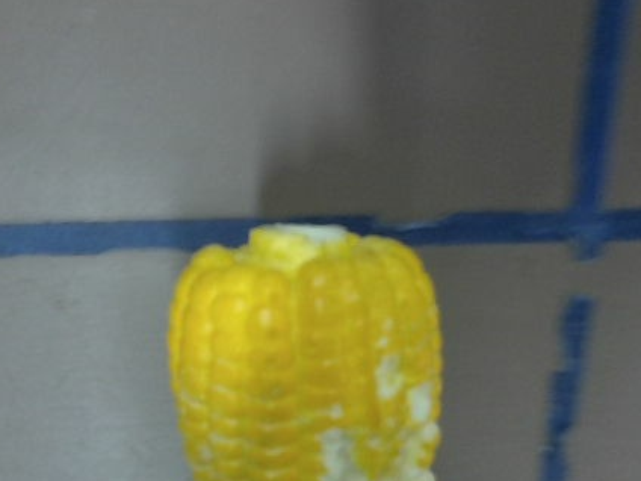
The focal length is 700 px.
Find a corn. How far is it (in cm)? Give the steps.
Position in the image: (304, 335)
Edge pixels: (183, 435), (439, 435)
Apparent size = 439 - 183 = 256 px
Physical size ≈ 4.6 cm
Distance = focal length * physical size / apparent size = 700 * 4.6 / 256 = 12.6 cm
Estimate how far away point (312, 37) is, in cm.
19.4
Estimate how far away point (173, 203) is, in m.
0.207
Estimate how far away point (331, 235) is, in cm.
12.7
